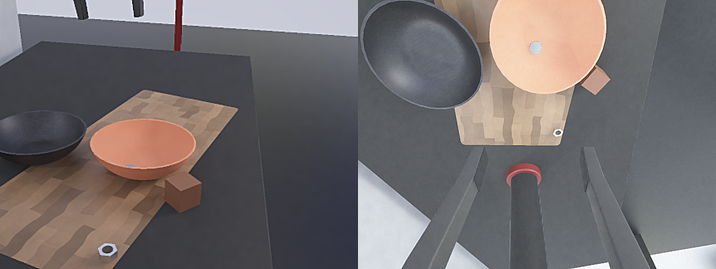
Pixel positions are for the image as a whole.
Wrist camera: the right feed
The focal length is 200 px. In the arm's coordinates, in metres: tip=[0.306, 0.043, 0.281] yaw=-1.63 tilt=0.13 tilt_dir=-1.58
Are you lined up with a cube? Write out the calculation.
Cube: pixel (595, 80)
Spot straight below the gripper: (520, 49)
Gap right in the image ≈ 0.117 m
Gap up in the image ≈ -0.047 m
Image right, in the arm's axes = (cos(yaw), sin(yaw)) = (cos(-1.63), sin(-1.63)) = (-0.059, -0.998)
Image up, in the arm's axes = (-sin(yaw), cos(yaw)) = (0.998, -0.059)
Move = gap right · image right + gap up · image up = 0.117 · (-0.059, -0.998) + (-0.047) · (0.998, -0.059) = (-0.054, -0.114) m
Target = tip + move = (0.306, 0.043) + (-0.054, -0.114) = (0.252, -0.071) m
Length of the move = √((-0.054)² + (-0.114)²) = 0.126 m
Lined up (within 0.02 m)? 0.126 ≥ 0.02, so no
